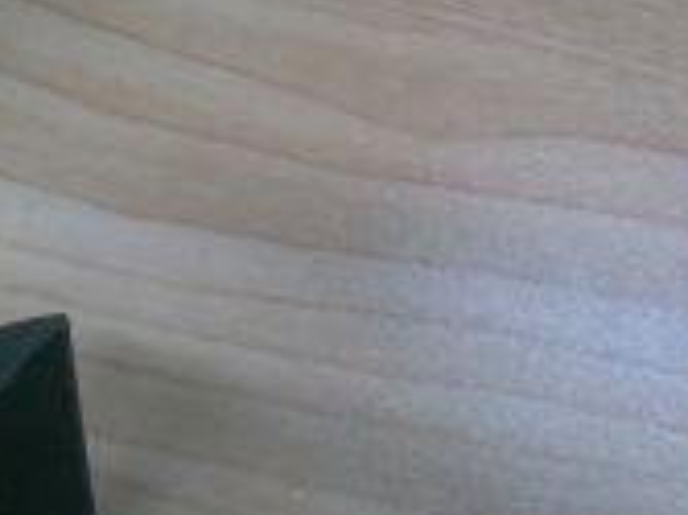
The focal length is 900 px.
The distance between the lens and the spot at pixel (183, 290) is 7.2 centimetres.
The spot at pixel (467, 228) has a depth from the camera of 7.3 centimetres.
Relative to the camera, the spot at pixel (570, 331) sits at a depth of 6.8 centimetres.
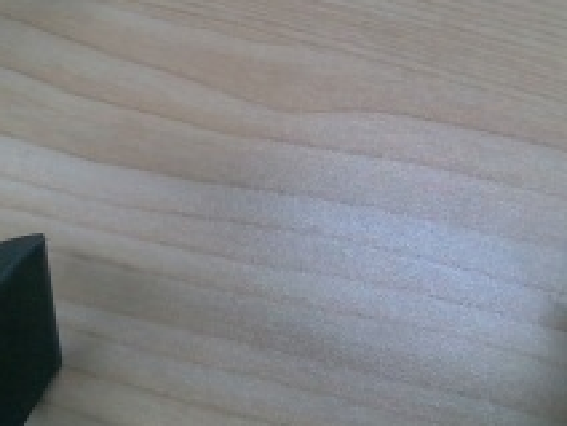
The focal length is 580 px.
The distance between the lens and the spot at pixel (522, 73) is 8.1 centimetres.
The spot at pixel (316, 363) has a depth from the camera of 6.3 centimetres.
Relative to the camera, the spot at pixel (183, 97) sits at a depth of 7.9 centimetres.
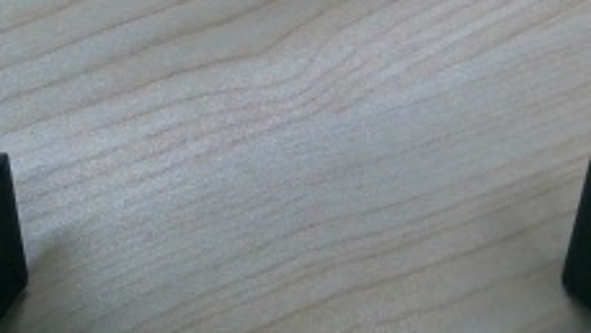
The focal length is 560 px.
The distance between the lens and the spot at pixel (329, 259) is 7.5 centimetres.
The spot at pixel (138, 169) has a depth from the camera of 7.8 centimetres.
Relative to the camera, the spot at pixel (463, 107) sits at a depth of 8.7 centimetres.
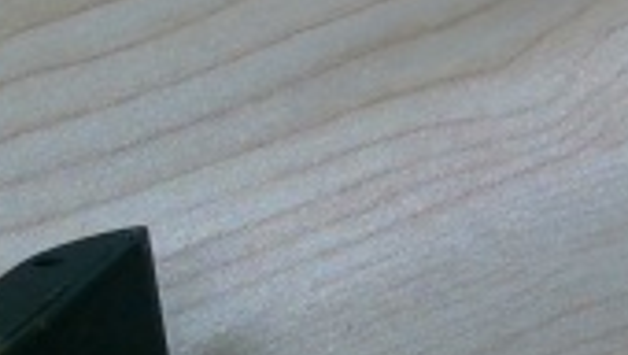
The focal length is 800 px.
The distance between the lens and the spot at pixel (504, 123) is 8.4 centimetres.
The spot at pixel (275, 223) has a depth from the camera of 8.3 centimetres.
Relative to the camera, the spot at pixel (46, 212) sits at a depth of 8.8 centimetres.
